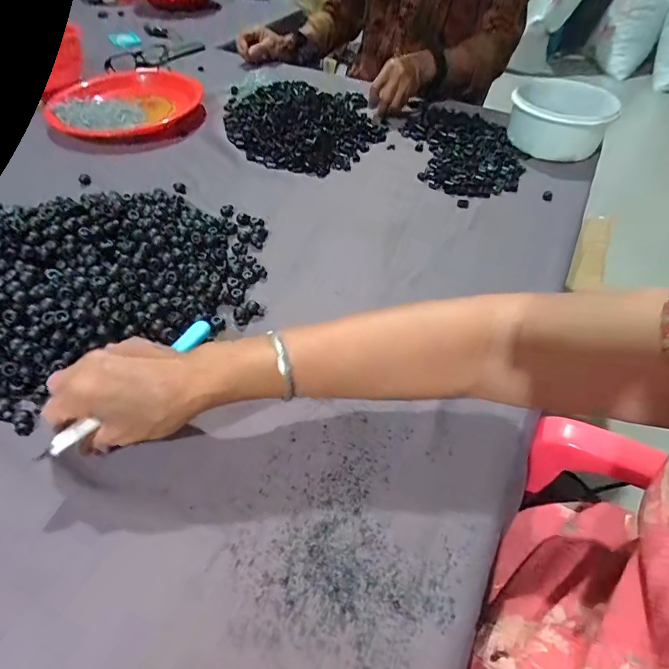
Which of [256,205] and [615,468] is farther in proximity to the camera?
[256,205]

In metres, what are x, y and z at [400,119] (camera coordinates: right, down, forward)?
(0.118, -0.382, 0.771)

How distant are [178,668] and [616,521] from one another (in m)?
0.363

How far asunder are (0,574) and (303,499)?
0.220 m

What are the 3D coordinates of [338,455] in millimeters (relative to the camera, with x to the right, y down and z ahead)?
(4, 102, 365)

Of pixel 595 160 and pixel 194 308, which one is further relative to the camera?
pixel 595 160

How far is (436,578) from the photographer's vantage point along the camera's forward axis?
307 millimetres

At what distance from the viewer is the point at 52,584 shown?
30.3cm

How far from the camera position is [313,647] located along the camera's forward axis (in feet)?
0.913

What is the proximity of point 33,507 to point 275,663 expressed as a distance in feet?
0.709

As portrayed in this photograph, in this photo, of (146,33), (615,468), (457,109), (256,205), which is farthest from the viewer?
(146,33)

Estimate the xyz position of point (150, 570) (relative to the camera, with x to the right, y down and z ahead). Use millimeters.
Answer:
(-130, 167, 306)

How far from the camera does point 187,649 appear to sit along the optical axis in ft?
0.905

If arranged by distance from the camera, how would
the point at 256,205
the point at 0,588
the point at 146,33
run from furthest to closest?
the point at 146,33 > the point at 256,205 > the point at 0,588

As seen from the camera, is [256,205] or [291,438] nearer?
[291,438]

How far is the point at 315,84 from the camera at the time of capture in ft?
2.947

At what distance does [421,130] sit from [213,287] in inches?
19.63

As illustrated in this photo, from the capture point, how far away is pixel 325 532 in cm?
32.4

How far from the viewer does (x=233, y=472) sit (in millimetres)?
352

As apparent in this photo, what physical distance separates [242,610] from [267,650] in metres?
0.029

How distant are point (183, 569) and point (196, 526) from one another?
0.029 meters

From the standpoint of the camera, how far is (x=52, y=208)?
47.6 centimetres

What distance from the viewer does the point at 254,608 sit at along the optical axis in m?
0.292
